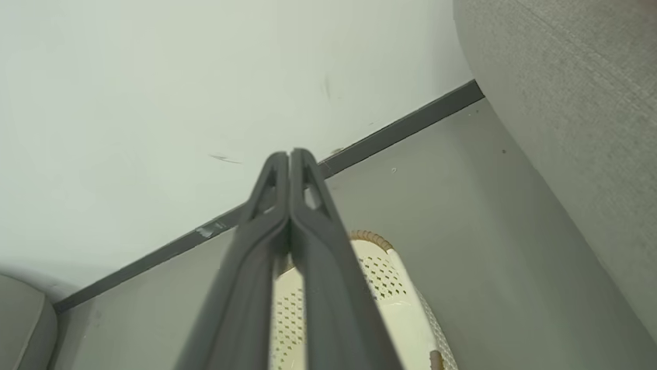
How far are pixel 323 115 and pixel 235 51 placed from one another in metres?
0.190

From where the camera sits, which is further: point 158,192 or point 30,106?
point 158,192

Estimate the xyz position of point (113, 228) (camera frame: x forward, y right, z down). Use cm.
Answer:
(85.9, -50.1, 10.7)

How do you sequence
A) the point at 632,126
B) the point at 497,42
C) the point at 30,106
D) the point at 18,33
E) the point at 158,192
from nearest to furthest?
the point at 632,126
the point at 497,42
the point at 18,33
the point at 30,106
the point at 158,192

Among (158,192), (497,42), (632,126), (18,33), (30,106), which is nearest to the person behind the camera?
(632,126)

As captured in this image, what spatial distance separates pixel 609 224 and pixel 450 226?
33.8 cm

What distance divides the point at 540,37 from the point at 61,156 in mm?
772

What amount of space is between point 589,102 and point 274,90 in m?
0.462

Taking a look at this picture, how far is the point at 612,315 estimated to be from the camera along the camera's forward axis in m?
0.443

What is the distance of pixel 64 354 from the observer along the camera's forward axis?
0.957 meters

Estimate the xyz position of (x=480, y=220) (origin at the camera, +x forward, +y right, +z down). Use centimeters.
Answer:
(57.8, 20.8, 4.8)

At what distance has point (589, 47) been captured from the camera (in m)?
0.234

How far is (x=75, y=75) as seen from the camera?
557mm

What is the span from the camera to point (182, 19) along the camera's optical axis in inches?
20.18

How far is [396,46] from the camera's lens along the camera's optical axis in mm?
587

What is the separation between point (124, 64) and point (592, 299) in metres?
0.676

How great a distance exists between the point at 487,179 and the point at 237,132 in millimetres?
409

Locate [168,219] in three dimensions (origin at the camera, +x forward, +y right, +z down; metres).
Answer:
(0.853, -0.361, 0.082)

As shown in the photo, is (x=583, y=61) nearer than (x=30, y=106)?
Yes

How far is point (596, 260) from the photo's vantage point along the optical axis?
47.8cm

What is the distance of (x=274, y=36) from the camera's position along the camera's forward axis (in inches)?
21.63

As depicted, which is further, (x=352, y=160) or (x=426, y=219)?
(x=352, y=160)

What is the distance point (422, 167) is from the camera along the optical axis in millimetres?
681
